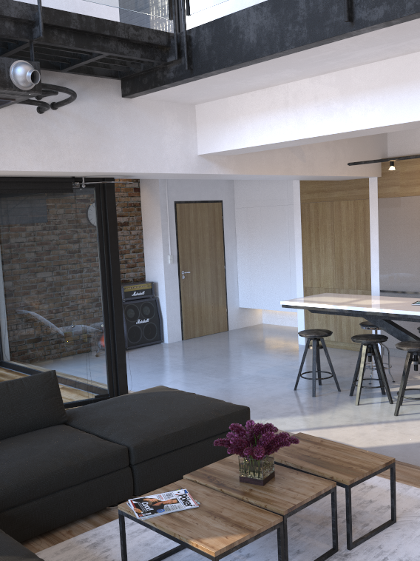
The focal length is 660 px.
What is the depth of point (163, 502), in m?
2.977
